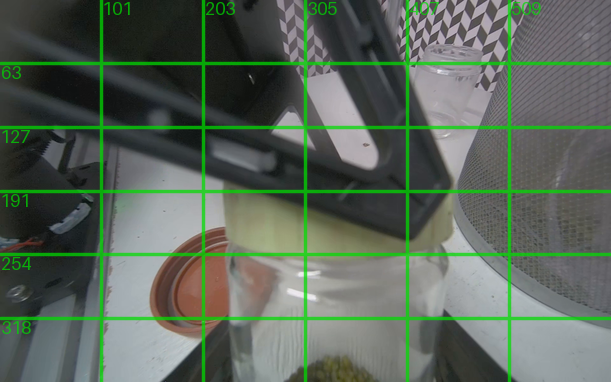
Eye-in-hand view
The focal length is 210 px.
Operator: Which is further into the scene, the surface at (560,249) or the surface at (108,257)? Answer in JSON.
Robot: {"answer": "surface at (108,257)"}
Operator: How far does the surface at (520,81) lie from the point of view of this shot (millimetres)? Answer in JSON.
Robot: {"answer_mm": 143}
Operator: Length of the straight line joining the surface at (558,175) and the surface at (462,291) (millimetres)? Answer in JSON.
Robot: {"answer_mm": 99}
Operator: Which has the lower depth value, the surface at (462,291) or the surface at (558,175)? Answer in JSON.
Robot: {"answer": "surface at (558,175)"}
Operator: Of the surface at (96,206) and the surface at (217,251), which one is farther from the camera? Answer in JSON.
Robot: {"answer": "surface at (96,206)"}
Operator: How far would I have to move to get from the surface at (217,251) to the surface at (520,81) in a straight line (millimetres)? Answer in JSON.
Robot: {"answer_mm": 255}
